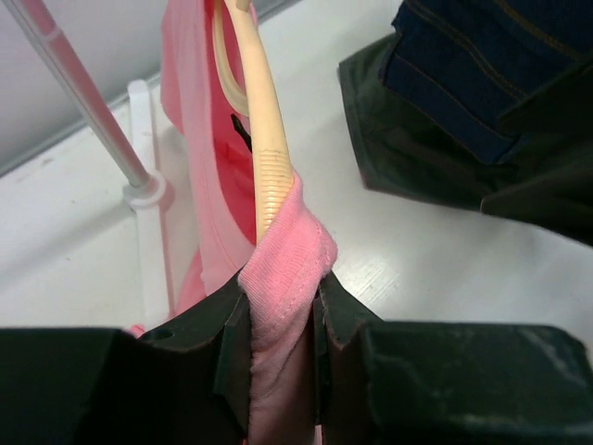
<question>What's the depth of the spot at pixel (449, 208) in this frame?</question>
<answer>491 mm</answer>
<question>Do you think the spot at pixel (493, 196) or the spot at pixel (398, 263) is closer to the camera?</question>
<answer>The spot at pixel (493, 196)</answer>
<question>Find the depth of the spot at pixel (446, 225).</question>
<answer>481 mm</answer>
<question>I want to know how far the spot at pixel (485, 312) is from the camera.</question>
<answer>436 mm</answer>
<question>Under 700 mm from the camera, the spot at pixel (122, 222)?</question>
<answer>Yes</answer>
